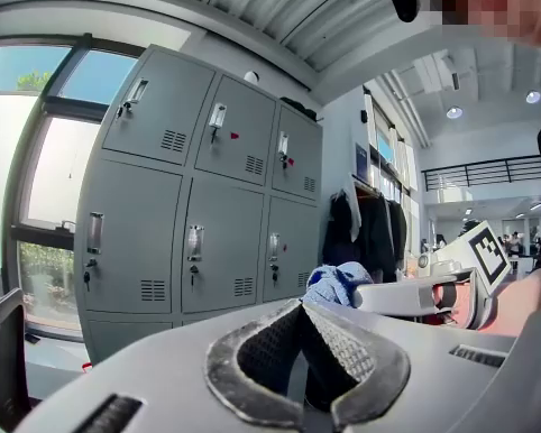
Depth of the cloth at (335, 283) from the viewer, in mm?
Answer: 145 mm
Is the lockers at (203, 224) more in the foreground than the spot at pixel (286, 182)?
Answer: yes
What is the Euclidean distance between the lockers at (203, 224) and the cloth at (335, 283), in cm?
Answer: 47.1 cm
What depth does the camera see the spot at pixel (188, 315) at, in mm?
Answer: 473 mm
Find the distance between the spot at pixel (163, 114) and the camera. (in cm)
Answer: 46.7 cm
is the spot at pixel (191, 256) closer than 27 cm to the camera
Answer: no
